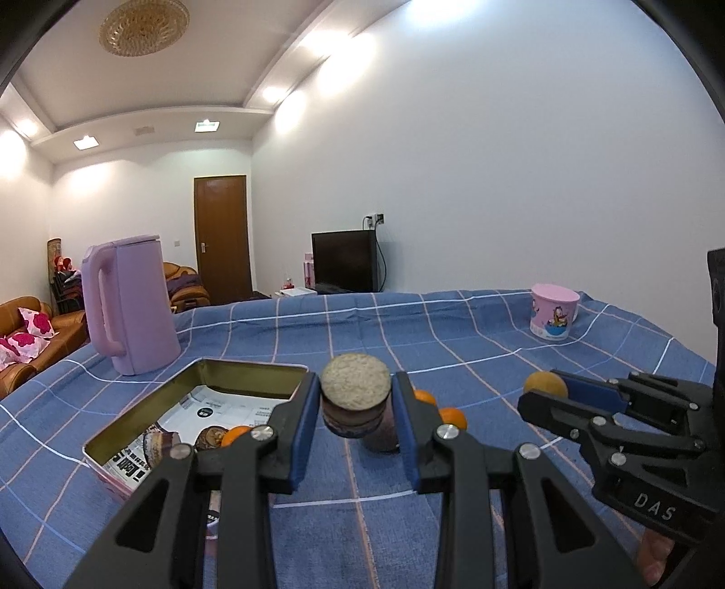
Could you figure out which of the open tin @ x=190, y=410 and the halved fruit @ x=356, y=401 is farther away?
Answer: The open tin, I'd say.
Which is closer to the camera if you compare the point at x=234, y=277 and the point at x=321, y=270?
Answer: The point at x=321, y=270 is in front.
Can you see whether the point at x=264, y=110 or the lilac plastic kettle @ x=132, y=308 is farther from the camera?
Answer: My answer is the point at x=264, y=110.
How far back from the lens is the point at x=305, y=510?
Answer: It's about 0.5 ft away.
